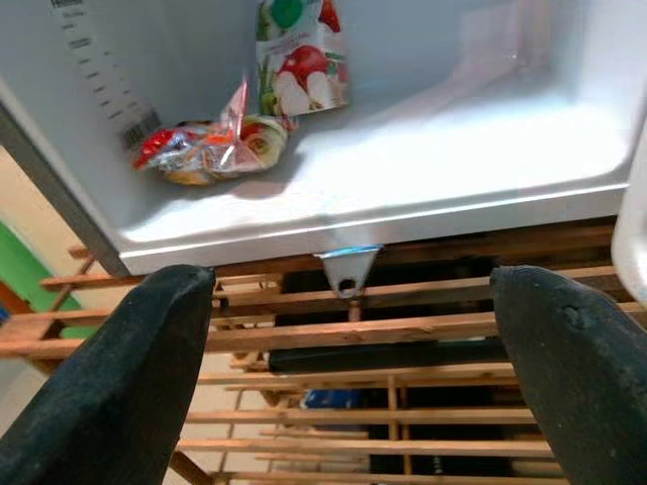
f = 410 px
1. How far is the point at <106, 65> from where the picture was taken? Use a full sentence.
Relative to the camera, the point at <106, 65> sits at a depth of 11.9 inches.
2. Where in the image can you see the fridge wall sticker?
<96, 61>
3. Where along the depth axis is the juice carton, counting from the camera? Use a full sentence.
Relative to the camera, the juice carton sits at a depth of 13.6 inches.
4. Not the pixel distance, the real one: how far is the point at <397, 144> from the point at <85, 89>? Use a full sentence.
The direct distance between the point at <397, 144> and the point at <85, 89> works out to 9.0 inches.
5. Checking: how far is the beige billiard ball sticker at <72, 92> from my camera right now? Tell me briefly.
This photo doesn't show any beige billiard ball sticker.
